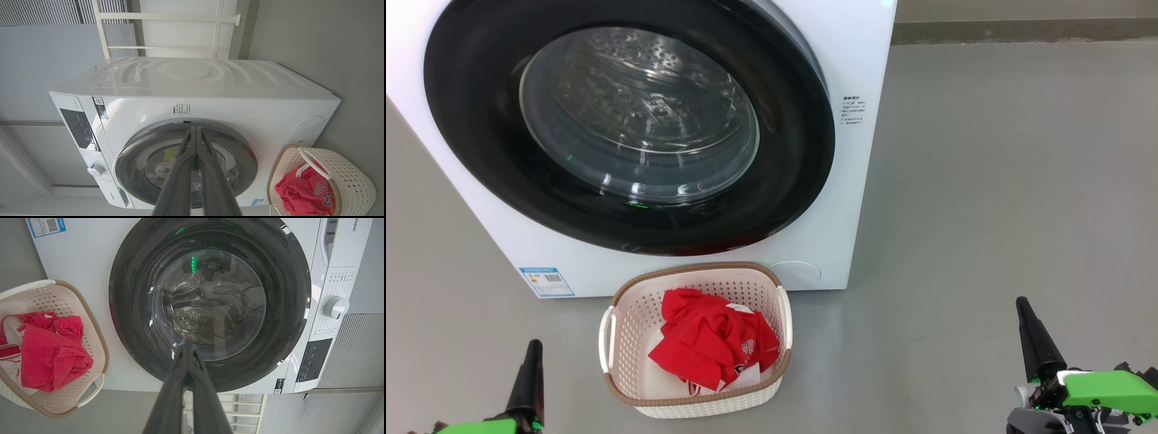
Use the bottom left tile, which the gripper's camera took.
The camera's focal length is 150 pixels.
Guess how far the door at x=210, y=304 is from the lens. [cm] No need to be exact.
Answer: approx. 37 cm
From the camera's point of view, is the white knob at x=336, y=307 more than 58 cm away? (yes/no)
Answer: no
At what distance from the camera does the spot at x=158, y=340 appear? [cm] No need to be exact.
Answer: approx. 39 cm
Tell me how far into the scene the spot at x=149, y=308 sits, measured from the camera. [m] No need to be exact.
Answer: approx. 0.36 m
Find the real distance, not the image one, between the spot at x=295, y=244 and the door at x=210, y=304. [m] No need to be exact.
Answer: approx. 0.20 m
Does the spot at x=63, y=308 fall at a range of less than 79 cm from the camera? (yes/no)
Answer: yes
